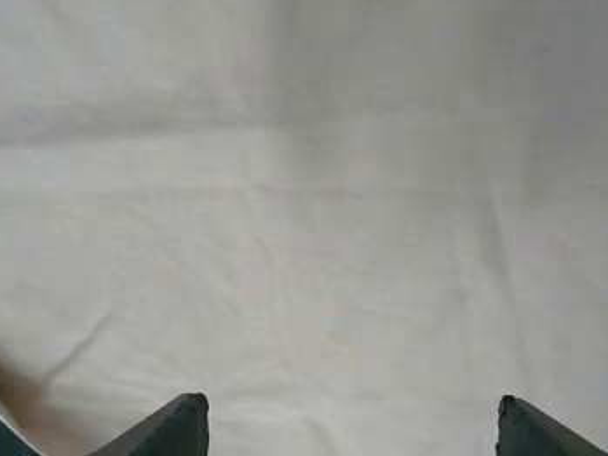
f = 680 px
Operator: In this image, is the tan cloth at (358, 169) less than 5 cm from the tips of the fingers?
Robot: no
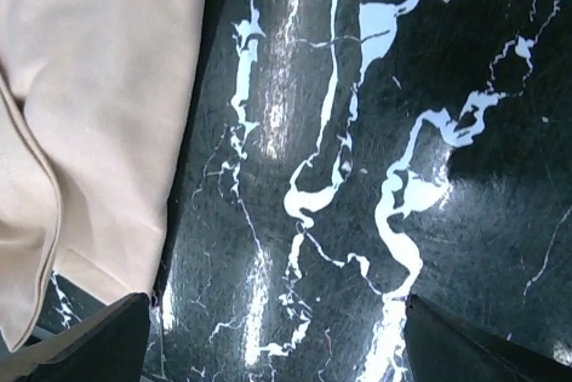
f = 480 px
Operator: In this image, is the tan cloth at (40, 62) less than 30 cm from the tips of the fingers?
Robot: yes
